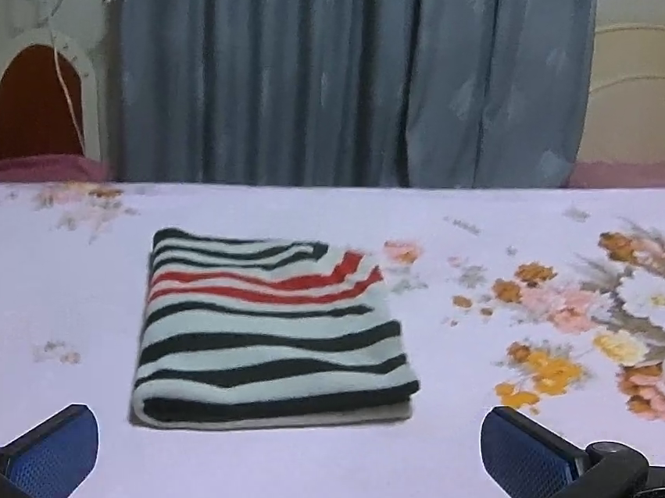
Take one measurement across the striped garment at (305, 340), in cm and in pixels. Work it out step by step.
True size ≈ 22.1 cm
Endpoints: (144, 326), (403, 349)
Apparent size = √((403 - 144)² + (349 - 326)²) = 260 px
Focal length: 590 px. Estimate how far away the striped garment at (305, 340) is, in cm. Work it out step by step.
Depth = focal length · true size / apparent size = 590 · 22.1 / 260 = 50.1 cm
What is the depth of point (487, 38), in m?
1.708
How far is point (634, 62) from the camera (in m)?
1.865
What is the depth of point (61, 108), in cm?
177.5
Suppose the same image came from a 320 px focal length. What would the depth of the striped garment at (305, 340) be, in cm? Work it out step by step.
Depth = focal length · true size / apparent size = 320 · 22.1 / 260 = 27.2 cm
